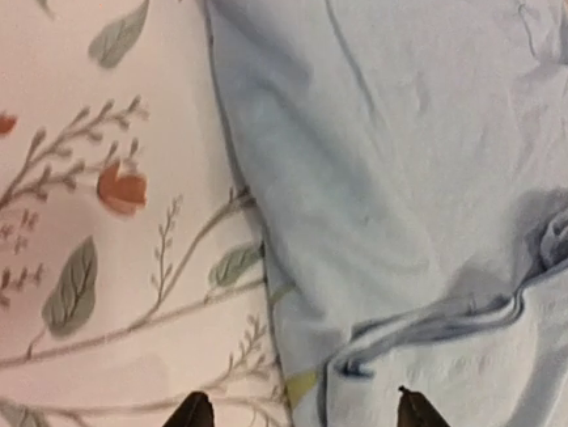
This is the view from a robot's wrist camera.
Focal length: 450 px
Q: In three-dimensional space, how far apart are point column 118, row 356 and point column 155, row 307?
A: Roughly 2 cm.
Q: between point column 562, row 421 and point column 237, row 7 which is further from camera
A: Point column 562, row 421.
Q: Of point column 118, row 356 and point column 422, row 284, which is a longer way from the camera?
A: Point column 422, row 284.
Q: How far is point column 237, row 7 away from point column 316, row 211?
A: Roughly 7 cm.
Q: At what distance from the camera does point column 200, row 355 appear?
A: Roughly 14 cm.
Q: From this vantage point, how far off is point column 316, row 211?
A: Roughly 15 cm.
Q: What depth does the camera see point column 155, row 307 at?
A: Roughly 13 cm.
